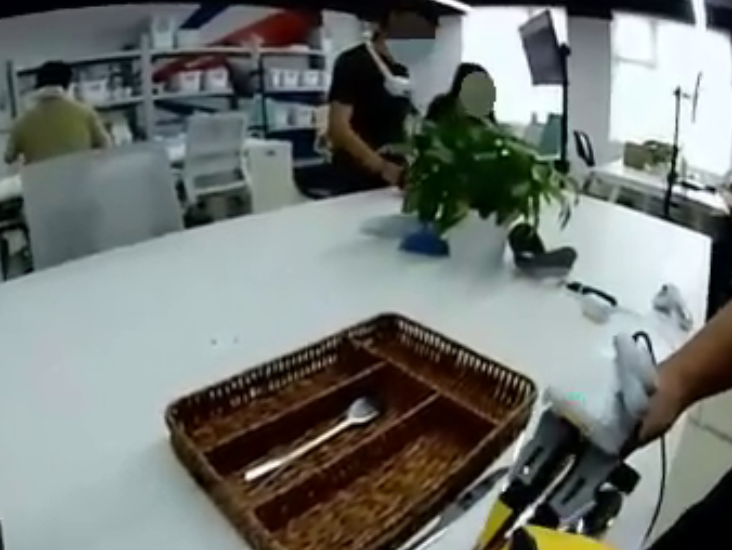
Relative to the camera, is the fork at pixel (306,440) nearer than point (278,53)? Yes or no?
yes
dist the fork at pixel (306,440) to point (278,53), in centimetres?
approximately 590.5 cm
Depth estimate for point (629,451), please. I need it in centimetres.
approximately 30.5 cm
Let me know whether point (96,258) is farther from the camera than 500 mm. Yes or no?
yes
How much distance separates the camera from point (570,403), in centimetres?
approximately 29.7 cm
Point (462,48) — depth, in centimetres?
approximately 567.5 cm
